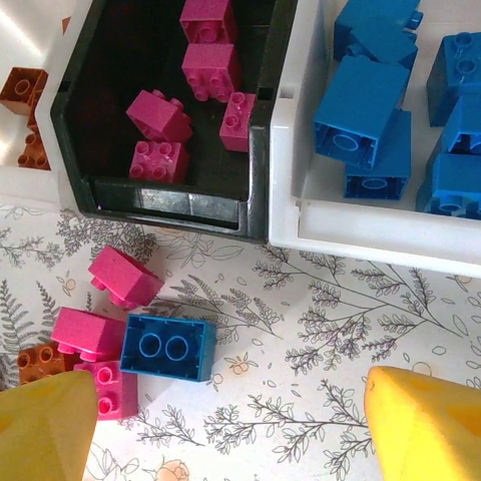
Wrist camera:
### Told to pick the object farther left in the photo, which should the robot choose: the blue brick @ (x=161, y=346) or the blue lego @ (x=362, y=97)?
The blue brick

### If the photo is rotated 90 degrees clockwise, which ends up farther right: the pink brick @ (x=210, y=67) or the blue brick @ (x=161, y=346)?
The pink brick

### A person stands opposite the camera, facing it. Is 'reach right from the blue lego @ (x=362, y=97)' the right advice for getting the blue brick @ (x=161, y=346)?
Yes

